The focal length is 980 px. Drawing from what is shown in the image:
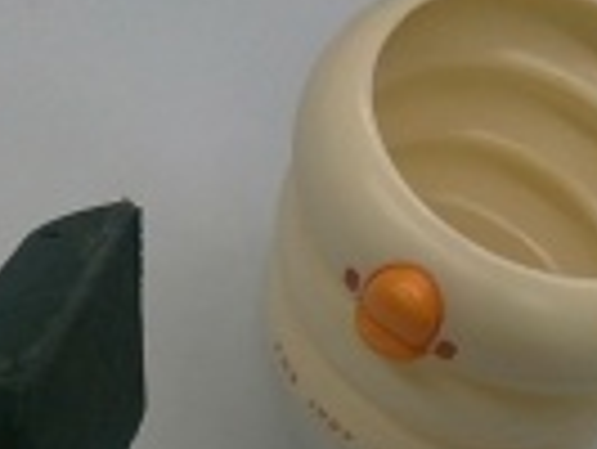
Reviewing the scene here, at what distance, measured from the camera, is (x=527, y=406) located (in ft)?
0.661

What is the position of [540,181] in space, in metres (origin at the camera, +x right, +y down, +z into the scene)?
(0.063, -0.011, 0.251)

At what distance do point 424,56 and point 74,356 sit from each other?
164 millimetres

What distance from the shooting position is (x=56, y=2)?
33.2cm

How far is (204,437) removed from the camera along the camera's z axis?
256 mm

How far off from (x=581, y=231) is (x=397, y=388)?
0.240ft

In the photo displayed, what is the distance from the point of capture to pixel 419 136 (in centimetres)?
24.7

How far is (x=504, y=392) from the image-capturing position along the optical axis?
19.7cm

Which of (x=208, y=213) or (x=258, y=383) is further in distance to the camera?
(x=208, y=213)

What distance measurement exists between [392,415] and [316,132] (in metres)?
0.068

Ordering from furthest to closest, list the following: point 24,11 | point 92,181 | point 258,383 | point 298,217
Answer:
point 24,11 → point 92,181 → point 258,383 → point 298,217

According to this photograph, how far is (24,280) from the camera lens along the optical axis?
0.279 feet

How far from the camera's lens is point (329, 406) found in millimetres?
239

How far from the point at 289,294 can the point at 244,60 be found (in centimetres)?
12.3

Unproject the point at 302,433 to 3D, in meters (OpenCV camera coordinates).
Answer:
(0.001, 0.056, 0.261)

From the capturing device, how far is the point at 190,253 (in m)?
0.286

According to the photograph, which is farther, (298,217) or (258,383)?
(258,383)

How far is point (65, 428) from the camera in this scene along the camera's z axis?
76mm

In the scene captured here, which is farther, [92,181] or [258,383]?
[92,181]

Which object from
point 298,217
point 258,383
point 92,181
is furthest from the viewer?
point 92,181

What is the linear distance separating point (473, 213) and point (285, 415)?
0.074 meters

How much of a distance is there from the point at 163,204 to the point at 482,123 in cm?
10.0

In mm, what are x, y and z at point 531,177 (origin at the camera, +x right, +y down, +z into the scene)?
(61, -12, 252)
